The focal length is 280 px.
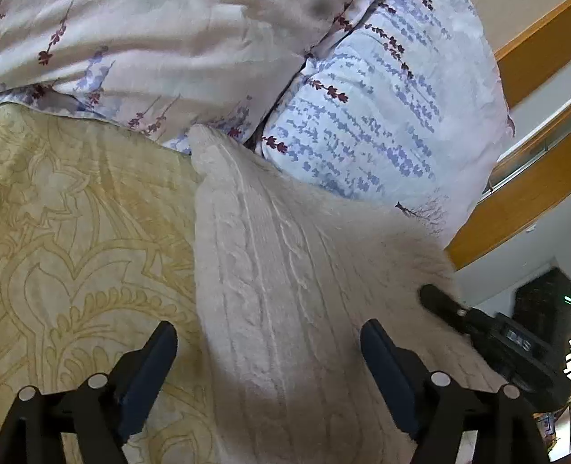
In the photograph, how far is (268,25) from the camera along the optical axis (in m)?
0.168

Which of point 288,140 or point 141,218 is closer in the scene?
point 141,218

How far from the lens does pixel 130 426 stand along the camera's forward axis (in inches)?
2.19

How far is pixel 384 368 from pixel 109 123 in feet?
0.735

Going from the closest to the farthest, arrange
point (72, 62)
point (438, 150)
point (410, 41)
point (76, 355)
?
point (76, 355)
point (72, 62)
point (410, 41)
point (438, 150)

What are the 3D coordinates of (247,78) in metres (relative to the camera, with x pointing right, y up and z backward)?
(-0.026, 0.112, -0.178)

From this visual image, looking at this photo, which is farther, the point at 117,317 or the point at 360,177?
the point at 360,177

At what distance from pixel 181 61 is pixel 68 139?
0.289 ft

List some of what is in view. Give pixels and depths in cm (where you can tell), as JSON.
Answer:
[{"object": "yellow patterned bedspread", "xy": [38, 239], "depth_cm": 9.5}, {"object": "cream cable-knit sweater", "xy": [294, 284]}, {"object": "pink floral duvet", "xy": [137, 37], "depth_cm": 11.7}]

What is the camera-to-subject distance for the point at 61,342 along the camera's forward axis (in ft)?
0.270

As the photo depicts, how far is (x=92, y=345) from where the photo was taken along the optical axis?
0.302ft

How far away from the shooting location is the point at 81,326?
0.305 feet

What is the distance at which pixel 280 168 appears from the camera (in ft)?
0.769

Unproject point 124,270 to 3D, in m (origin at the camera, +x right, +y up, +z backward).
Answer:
(-0.082, -0.018, -0.123)

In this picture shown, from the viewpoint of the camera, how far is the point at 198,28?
13.5 cm

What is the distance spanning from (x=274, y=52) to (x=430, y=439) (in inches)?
9.45

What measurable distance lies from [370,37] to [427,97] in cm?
8.4

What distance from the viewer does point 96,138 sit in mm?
147
